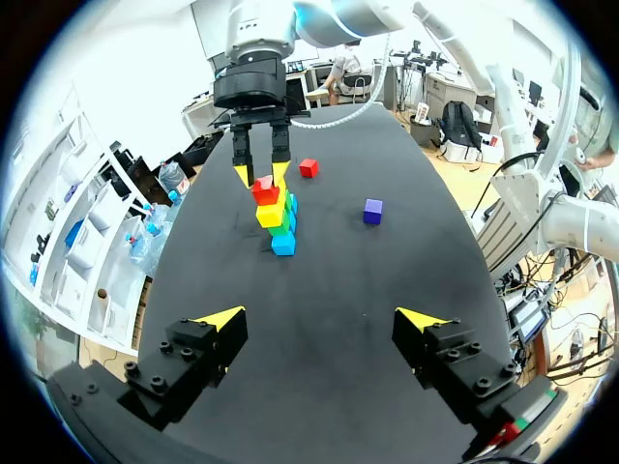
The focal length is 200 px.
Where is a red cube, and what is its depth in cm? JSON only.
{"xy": [265, 192], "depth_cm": 26.8}
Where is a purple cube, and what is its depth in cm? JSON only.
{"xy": [372, 212], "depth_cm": 33.0}
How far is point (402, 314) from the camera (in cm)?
9.6
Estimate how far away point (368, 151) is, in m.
0.49
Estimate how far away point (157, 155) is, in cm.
180.8
